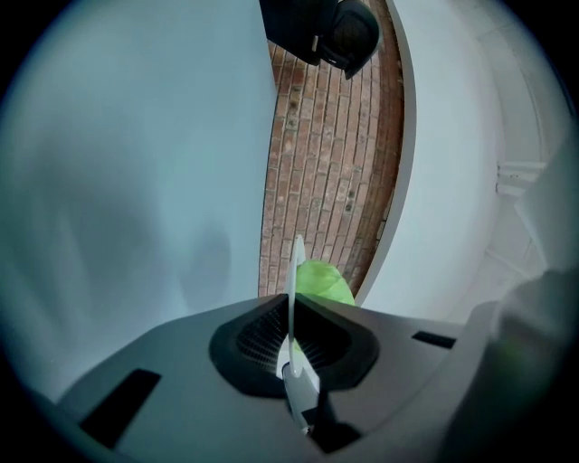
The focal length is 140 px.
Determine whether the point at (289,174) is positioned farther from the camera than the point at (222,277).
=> Yep
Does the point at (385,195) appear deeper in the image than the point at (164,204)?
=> Yep
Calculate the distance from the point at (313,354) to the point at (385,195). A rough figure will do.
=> 31 inches
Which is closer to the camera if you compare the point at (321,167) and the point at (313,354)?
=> The point at (313,354)
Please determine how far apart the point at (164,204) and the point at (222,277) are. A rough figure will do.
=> 9 inches
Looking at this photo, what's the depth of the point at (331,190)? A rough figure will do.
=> 25 inches
